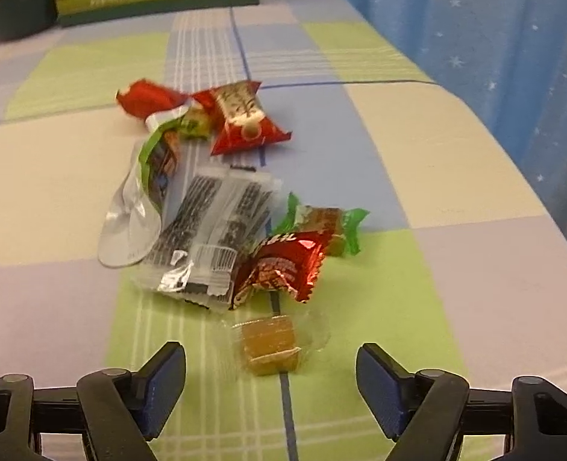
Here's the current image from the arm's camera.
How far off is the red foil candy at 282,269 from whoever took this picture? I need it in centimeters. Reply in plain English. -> From where the picture was taken, the red foil candy at 282,269 is about 18.0 centimeters away.
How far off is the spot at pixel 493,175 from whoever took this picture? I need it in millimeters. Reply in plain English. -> The spot at pixel 493,175 lies at roughly 275 millimeters from the camera.
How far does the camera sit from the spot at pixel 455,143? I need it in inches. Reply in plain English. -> In this image, the depth of the spot at pixel 455,143 is roughly 11.9 inches.
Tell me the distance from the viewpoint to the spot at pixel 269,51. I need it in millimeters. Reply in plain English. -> The distance from the camera to the spot at pixel 269,51 is 411 millimeters.
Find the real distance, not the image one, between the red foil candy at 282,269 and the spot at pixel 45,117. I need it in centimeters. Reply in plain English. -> A straight line from the red foil candy at 282,269 to the spot at pixel 45,117 would be 26.8 centimeters long.
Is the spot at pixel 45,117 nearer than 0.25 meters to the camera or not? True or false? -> false
